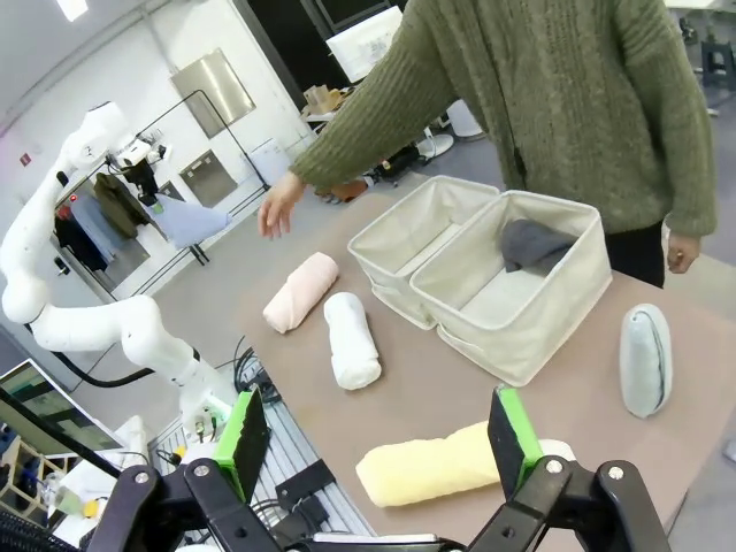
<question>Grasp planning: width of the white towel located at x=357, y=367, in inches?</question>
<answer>3.0 in</answer>
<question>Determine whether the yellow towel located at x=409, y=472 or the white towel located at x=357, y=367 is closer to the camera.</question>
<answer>the yellow towel</answer>
